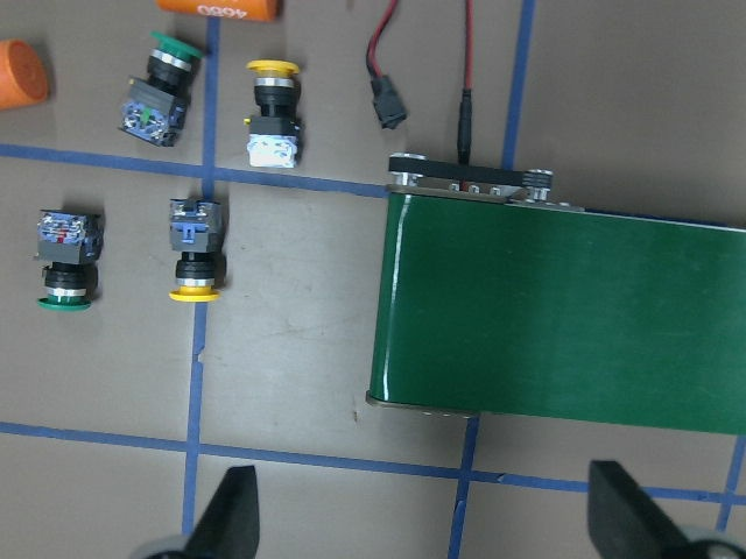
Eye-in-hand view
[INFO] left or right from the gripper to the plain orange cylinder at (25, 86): Left
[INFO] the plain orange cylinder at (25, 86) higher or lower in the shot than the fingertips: Higher
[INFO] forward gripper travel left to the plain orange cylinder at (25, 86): 25.3 cm
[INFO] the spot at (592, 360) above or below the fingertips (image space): Above
